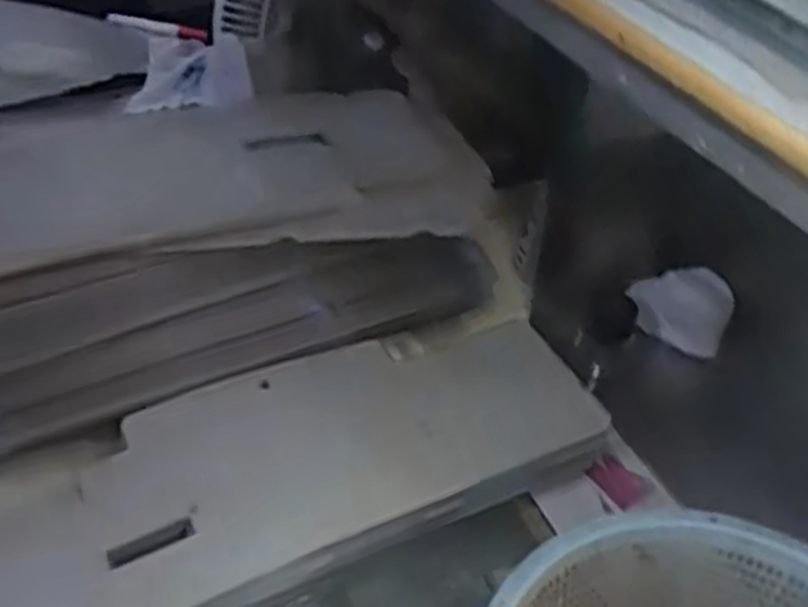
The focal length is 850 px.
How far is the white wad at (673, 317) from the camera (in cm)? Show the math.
Endpoints: (625, 293), (733, 293)
Actual span ~ 9.3 cm
Span in pixels = 733 - 625 = 108 px
Depth = focal length * actual span / span in pixels = 850 * 9.3 / 108 = 73.2 cm
